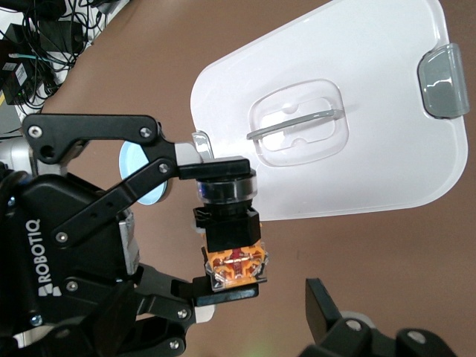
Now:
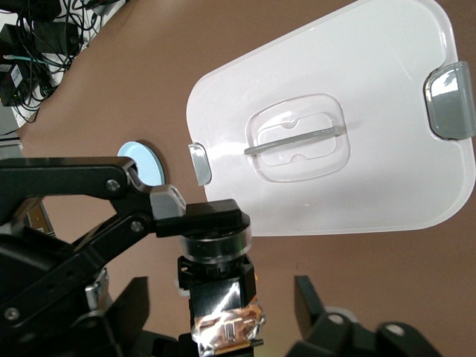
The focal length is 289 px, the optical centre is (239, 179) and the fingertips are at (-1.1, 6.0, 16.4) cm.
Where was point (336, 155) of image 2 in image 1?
[335, 138]
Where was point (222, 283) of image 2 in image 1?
[233, 223]
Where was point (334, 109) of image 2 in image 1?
[333, 94]
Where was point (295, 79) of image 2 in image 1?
[295, 65]
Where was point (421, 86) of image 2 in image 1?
[415, 68]
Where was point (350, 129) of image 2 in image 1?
[348, 112]
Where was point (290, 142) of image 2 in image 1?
[290, 125]
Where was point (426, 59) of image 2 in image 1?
[419, 43]
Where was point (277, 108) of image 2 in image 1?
[279, 94]
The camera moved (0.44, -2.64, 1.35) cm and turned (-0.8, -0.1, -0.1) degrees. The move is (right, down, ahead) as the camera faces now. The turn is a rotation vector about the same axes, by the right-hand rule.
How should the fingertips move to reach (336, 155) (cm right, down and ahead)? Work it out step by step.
In image 1: (335, 138)
Lens distortion: small
With the camera's turn undone = (335, 138) rotated by (0.8, 0.1, 0.1) degrees = (336, 134)
Disparity in y = 134 - 155 = -21 px
Pixels from centre = 134 - 179 = -45 px
Depth = (focal length * move down - pixels from centre * move ahead) / disparity = (289 * (-2.64) - (-45) * 1.35) / (-21) = (-762.96 - (-60.75)) / (-21) = -702.21 / (-21) = 33.4 cm
Right of the camera = (x - centre x) * depth / focal length = (336 - 239) * 33.4 / 289 = 11.2 cm
Down from the camera = (y - centre y) * depth / focal length = (155 - 179) * 33.4 / 289 = -2.8 cm
Offset = (right, down, depth) - fingertips = (11.2, -2.8, 33.4) - (-1.1, 6.0, 16.4) = (12.3, -8.8, 17.0) cm
Is that point where the fingertips would close? no
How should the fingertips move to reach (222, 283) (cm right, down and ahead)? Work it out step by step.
In image 1: (233, 223)
Lens distortion: small
With the camera's turn undone = (233, 223) rotated by (0.8, 0.1, 0.1) degrees = (233, 219)
Disparity in y = 219 - 283 = -64 px
Pixels from centre = 219 - 179 = 40 px
Depth = (focal length * move down - pixels from centre * move ahead) / disparity = (289 * (-2.64) - 40 * 1.35) / (-64) = (-762.96 - 54) / (-64) = -816.96 / (-64) = 12.8 cm
Right of the camera = (x - centre x) * depth / focal length = (222 - 239) * 12.8 / 289 = -0.8 cm
Down from the camera = (y - centre y) * depth / focal length = (283 - 179) * 12.8 / 289 = 4.6 cm
Offset = (right, down, depth) - fingertips = (-0.8, 4.6, 12.8) - (-1.1, 6.0, 16.4) = (0.3, -1.4, -3.6) cm
Is that point where the fingertips would close? maybe
